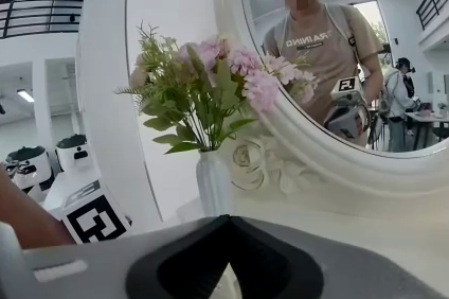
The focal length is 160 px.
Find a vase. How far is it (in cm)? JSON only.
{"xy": [214, 180], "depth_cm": 25.0}
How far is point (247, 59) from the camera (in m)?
0.168
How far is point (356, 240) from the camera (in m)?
0.167
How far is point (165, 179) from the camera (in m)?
0.726
